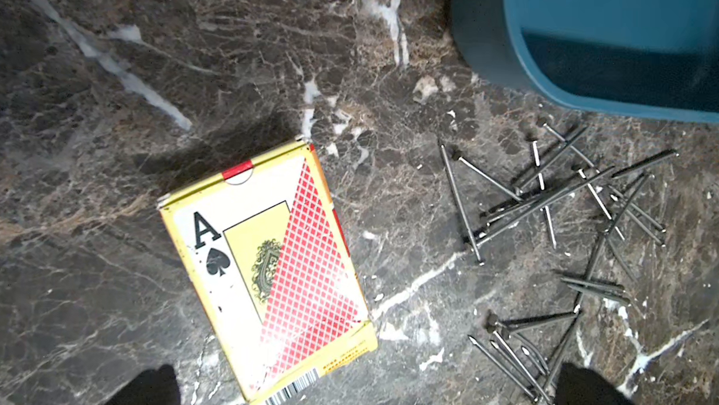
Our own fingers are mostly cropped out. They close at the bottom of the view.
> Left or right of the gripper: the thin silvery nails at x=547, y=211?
right
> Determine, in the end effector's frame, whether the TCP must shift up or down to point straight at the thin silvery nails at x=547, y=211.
down
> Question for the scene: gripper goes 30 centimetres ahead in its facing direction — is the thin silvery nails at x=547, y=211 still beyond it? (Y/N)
N
